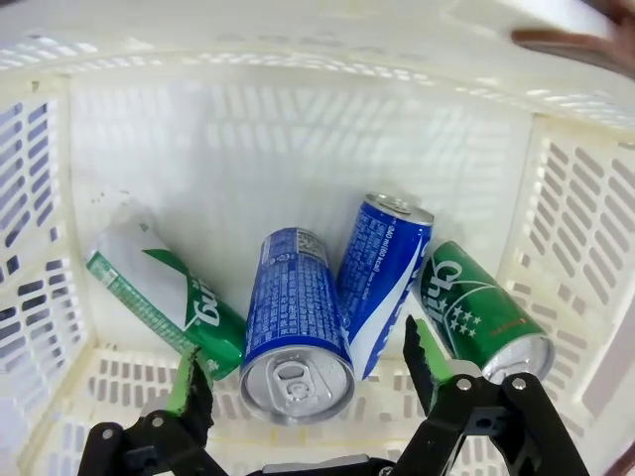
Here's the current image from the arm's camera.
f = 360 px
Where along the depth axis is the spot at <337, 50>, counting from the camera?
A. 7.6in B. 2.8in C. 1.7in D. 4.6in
D
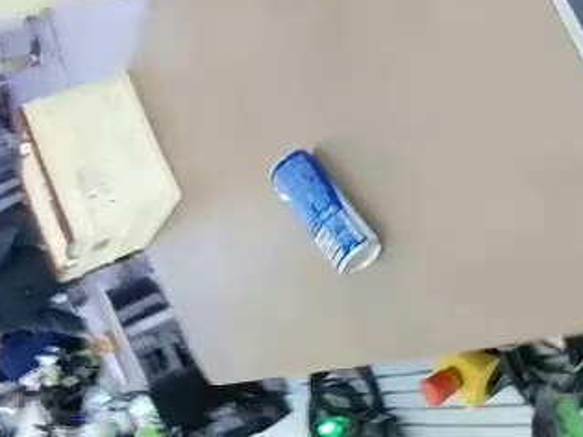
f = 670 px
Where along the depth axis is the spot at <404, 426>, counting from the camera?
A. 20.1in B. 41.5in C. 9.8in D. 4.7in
B
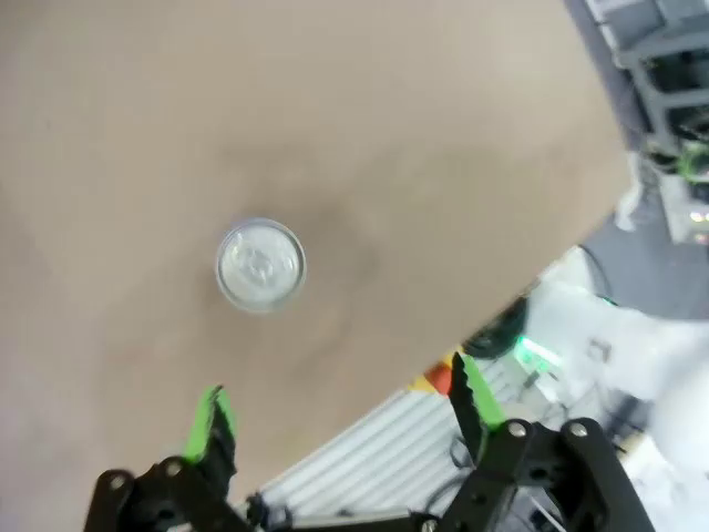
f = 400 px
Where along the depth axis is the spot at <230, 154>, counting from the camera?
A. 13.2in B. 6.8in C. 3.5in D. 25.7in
A
